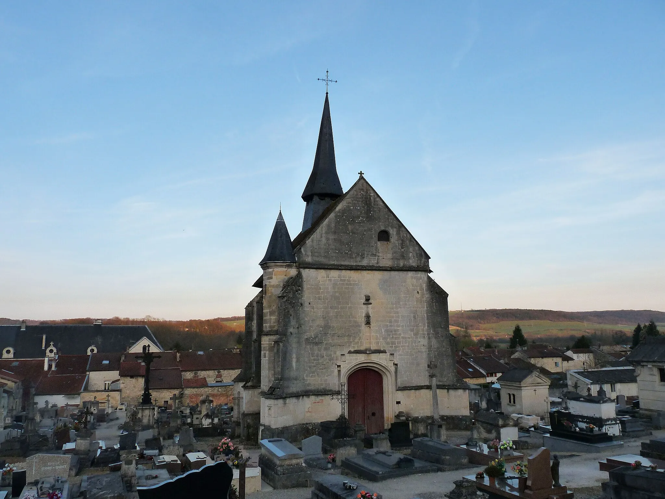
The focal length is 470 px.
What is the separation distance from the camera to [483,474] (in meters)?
9.23

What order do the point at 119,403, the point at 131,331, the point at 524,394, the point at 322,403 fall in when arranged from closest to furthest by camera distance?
the point at 322,403 < the point at 524,394 < the point at 119,403 < the point at 131,331

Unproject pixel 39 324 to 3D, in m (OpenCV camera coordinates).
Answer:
(-30.92, 7.93, 49.81)

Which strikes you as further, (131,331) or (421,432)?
(131,331)

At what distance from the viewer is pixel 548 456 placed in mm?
8344

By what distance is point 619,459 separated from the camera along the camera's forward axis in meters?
10.6

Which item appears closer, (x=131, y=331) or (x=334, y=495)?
(x=334, y=495)

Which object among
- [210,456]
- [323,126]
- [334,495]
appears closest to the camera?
[334,495]

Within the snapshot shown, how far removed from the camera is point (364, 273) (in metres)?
16.3

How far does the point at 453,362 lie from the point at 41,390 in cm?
2937

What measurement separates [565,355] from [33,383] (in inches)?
2158

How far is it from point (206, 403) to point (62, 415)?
1177 cm

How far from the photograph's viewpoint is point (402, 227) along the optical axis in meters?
17.1

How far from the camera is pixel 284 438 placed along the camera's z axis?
14.1 metres

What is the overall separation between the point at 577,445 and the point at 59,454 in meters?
13.7

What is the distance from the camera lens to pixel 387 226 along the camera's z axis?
1686 centimetres

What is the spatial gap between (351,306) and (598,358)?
50.4m

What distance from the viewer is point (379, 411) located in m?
15.9

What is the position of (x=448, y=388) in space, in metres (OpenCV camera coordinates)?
(4.01, 4.80, 16.30)

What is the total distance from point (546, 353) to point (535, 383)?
4114 cm

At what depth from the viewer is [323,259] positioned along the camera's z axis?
15.9 meters

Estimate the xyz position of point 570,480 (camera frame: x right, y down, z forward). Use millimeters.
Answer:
(5171, 5002, 10234)

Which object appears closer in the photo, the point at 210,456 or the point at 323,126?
the point at 210,456
